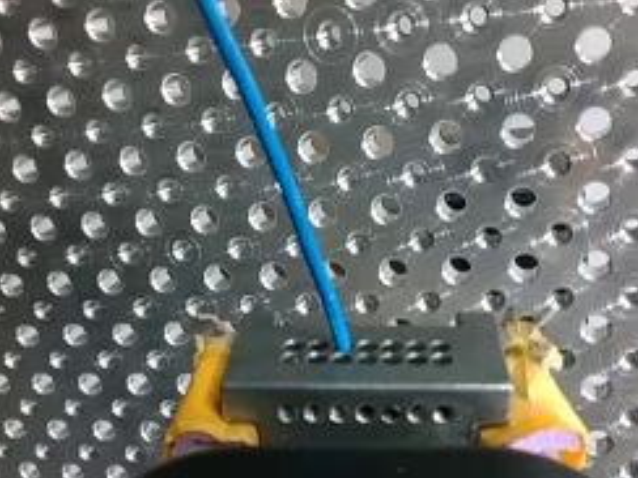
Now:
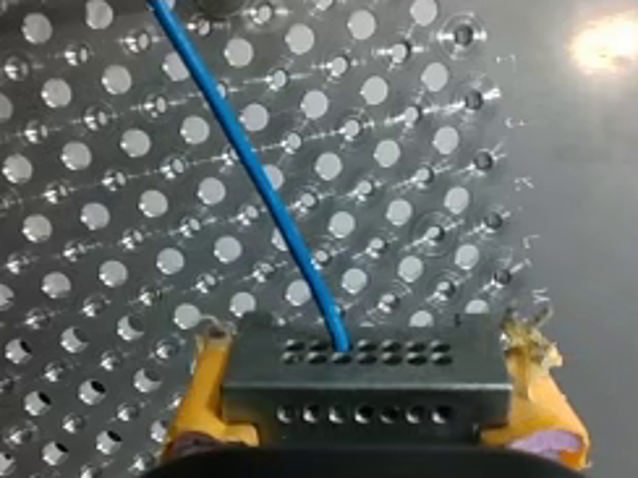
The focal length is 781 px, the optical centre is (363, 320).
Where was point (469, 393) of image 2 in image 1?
moved
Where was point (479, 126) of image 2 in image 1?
out of view
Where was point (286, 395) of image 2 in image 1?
moved
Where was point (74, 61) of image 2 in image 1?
out of view
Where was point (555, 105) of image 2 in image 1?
out of view
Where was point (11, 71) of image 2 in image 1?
out of view
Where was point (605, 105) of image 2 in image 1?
out of view
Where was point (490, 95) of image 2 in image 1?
out of view
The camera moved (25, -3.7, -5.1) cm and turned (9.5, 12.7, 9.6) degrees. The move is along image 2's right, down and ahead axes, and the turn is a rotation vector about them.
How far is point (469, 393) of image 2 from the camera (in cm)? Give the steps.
Same point in image 1: it moved, so can't triangulate
Depth ~ 11.7 cm
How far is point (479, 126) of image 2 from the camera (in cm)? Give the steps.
Same point in image 1: out of view, so can't triangulate
Depth ~ 26.1 cm
